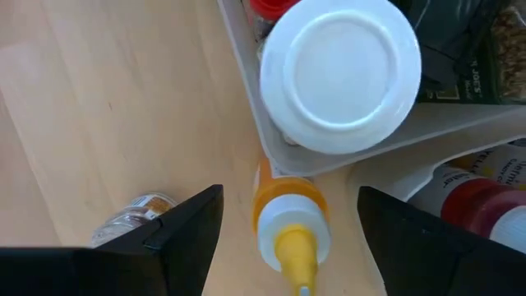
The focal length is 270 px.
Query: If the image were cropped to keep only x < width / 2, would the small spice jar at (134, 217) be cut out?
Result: no
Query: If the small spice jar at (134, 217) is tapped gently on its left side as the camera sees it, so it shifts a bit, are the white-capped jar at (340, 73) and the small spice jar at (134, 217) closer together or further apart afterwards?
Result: closer together
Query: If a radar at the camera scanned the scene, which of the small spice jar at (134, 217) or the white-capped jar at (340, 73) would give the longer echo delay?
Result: the small spice jar
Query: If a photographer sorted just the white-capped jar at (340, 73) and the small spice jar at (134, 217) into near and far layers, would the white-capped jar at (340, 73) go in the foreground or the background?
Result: the foreground
